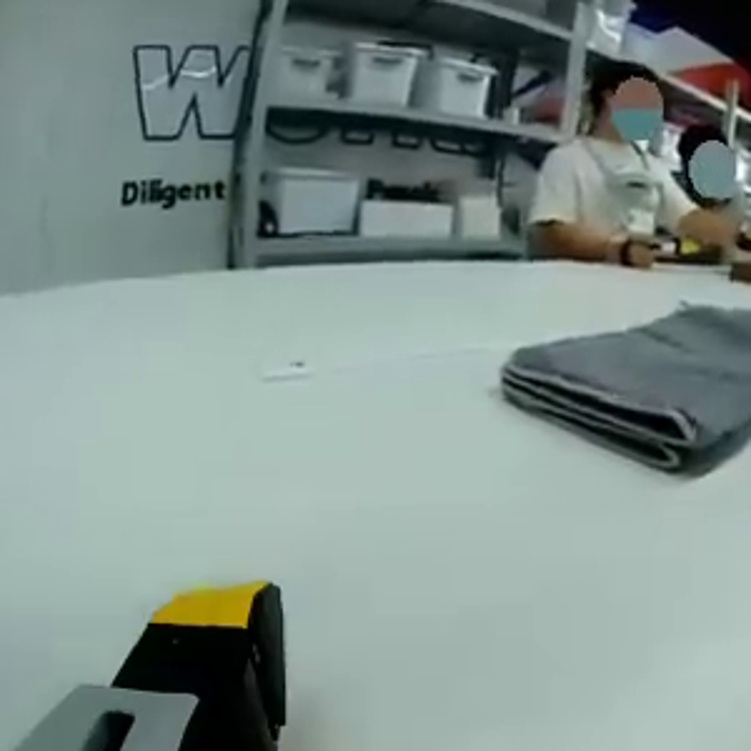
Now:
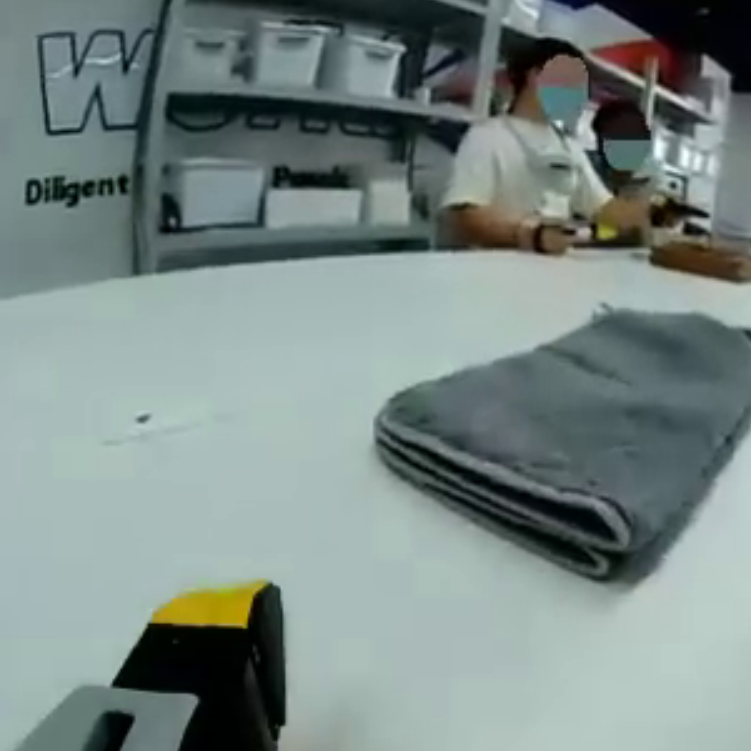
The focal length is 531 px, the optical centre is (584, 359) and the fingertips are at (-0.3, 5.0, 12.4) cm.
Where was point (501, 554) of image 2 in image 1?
[597, 452]
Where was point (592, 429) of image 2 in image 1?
[670, 376]
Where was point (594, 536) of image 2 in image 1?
[668, 436]
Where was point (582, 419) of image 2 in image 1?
[662, 371]
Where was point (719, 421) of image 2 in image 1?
out of view
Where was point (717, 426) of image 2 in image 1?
out of view
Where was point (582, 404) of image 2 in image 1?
[663, 364]
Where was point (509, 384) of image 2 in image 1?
[605, 349]
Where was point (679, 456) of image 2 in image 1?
[736, 397]
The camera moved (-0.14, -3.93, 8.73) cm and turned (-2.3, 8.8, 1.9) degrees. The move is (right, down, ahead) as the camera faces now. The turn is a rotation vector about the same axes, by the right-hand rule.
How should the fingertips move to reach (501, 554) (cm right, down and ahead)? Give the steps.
Same point in image 1: (597, 452)
Lens distortion: too large to triangulate
Depth: about 20.7 cm
Right of the camera: about -3.4 cm
Down from the camera: about 8.1 cm
From the fingertips = (right, down, depth) - fingertips = (-3.4, 8.1, 20.7) - (-0.3, 5.0, 12.4) = (-3.1, 3.1, 8.3) cm
If I closed now, would that point be between the fingertips? no
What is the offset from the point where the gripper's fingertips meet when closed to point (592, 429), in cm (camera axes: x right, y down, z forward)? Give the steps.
Same point in image 1: (670, 376)
Lens distortion: small
Without the rotation = (670, 376) rotated by (2.3, -8.8, -1.9) degrees = (588, 353)
Shift in y = 353 - 429 = -76 px
Pixels from centre = 353 - 359 = -6 px
Depth = (focal length * move down - pixels from centre * move ahead) / shift = (531 * (-3.93) - (-6) * 8.73) / (-76) = (-2086.83 - (-52.38)) / (-76) = -2034.45 / (-76) = 26.8 cm
Right of the camera = (x - centre x) * depth / focal length = (592 - 584) * 26.8 / 531 = 0.4 cm
Down from the camera = (y - centre y) * depth / focal length = (429 - 359) * 26.8 / 531 = 3.5 cm
From the fingertips = (right, down, depth) - fingertips = (0.4, 3.5, 26.8) - (-0.3, 5.0, 12.4) = (0.7, -1.5, 14.4) cm
If I closed now, would that point be between the fingertips? no
